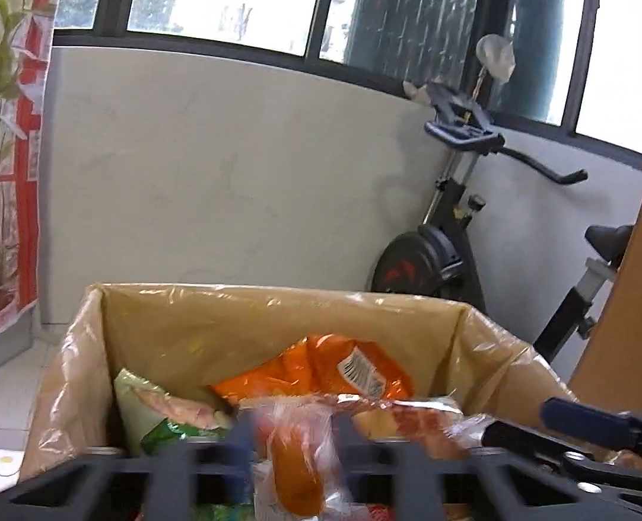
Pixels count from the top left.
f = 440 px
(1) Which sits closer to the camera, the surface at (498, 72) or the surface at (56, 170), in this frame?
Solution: the surface at (56, 170)
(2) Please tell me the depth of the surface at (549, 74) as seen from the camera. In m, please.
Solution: approx. 1.48 m
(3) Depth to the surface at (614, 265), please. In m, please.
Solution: approx. 0.79 m
